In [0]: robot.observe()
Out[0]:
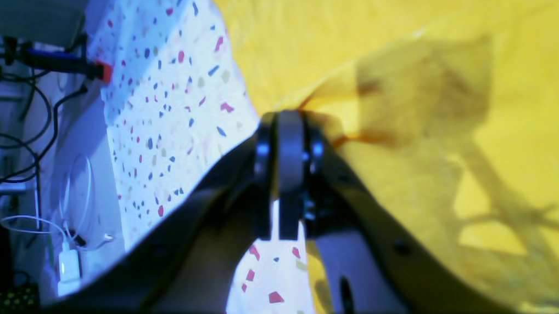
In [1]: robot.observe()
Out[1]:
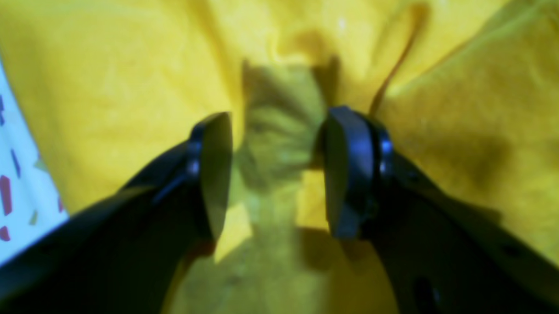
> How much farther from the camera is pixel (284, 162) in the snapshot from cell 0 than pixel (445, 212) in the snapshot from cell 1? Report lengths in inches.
1.2
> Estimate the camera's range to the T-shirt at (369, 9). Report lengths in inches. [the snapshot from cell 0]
6.6
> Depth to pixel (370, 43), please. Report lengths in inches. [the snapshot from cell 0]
6.6
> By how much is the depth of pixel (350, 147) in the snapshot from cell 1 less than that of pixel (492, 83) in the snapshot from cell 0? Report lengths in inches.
1.7
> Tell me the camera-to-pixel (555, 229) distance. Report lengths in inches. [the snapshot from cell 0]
4.4
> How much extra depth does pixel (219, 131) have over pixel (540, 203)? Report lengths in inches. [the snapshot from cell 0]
6.1
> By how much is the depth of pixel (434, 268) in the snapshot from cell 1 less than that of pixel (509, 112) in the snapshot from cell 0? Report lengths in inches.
2.1
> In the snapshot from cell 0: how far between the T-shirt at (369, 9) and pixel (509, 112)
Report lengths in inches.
3.6
